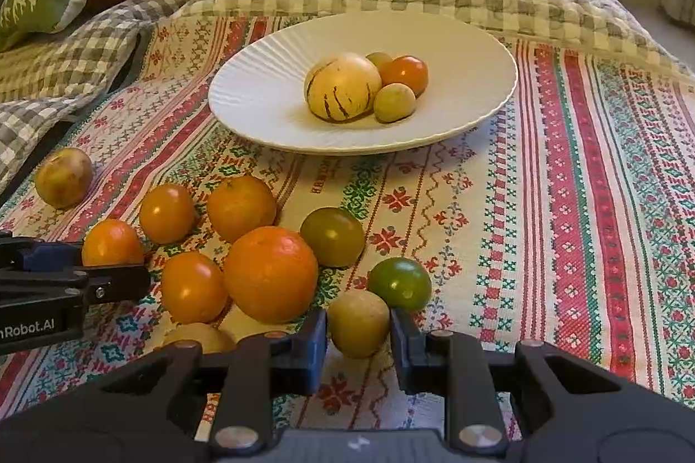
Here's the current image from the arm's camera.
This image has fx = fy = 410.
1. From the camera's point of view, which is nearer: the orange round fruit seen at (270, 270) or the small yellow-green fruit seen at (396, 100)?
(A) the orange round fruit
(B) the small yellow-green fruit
A
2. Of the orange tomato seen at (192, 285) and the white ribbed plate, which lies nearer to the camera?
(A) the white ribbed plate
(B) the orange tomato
B
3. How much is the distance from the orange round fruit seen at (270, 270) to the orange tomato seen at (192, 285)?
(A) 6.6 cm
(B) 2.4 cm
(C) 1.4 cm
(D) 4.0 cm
D
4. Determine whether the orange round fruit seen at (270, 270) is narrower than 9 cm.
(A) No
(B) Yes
B
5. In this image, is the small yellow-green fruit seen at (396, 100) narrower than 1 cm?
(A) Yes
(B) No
B
